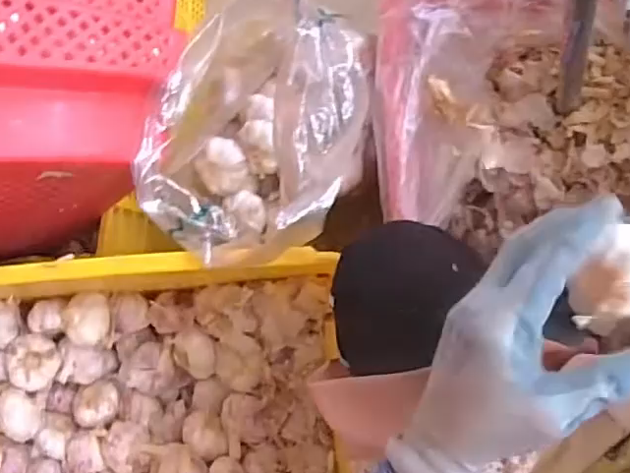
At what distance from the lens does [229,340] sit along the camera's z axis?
64.9 cm

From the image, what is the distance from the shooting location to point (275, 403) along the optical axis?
0.64 m

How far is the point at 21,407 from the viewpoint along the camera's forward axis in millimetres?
601

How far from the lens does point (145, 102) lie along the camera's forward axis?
531 millimetres

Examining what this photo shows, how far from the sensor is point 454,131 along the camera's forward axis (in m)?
0.63

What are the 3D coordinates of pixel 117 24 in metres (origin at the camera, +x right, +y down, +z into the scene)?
(-0.183, -0.189, 0.499)

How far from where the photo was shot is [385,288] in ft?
1.41

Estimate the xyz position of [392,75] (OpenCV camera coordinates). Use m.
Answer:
(0.073, -0.165, 0.600)

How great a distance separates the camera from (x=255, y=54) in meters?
0.59

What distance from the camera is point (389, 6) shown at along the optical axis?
60.6 centimetres

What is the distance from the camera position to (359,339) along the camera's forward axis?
1.443ft

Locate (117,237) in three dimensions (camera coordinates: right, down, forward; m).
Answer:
(-0.247, -0.004, 0.727)
